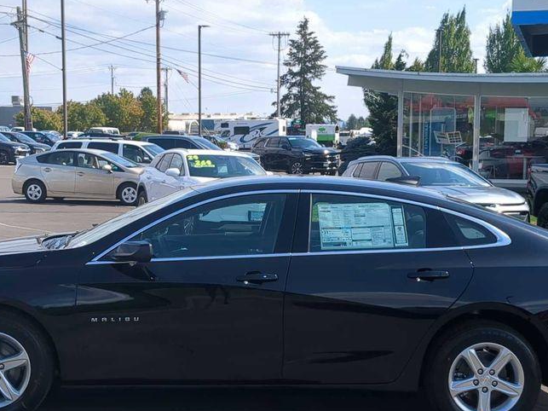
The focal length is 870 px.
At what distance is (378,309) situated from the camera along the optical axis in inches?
214

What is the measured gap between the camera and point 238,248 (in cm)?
558

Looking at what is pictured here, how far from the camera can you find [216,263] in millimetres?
5484

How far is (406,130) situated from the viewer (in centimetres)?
3008

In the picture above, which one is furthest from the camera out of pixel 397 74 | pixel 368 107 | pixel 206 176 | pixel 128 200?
pixel 368 107

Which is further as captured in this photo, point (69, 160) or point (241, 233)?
point (69, 160)

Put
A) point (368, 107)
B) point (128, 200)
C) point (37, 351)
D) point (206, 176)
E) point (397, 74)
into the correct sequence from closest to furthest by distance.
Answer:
point (37, 351) → point (206, 176) → point (128, 200) → point (397, 74) → point (368, 107)

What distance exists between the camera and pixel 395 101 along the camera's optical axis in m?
44.8

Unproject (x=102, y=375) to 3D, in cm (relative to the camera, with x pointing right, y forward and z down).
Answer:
(-108, 543, 108)

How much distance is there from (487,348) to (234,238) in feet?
5.74

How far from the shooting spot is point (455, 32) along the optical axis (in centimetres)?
7744

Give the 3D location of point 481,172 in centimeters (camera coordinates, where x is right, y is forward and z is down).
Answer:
(665, 2792, -105)

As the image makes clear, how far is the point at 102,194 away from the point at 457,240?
1857cm

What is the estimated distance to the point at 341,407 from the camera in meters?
6.02

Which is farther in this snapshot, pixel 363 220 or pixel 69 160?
pixel 69 160

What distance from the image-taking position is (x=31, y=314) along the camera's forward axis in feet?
17.7

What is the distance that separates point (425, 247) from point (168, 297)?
168cm

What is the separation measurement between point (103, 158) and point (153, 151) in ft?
14.6

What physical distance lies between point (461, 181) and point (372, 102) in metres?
33.6

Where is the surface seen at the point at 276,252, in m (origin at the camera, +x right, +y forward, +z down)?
(0.02, 5.54, 0.30)

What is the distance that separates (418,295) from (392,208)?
62cm

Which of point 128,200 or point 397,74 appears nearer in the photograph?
point 128,200

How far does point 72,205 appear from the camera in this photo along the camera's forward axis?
22.9 meters
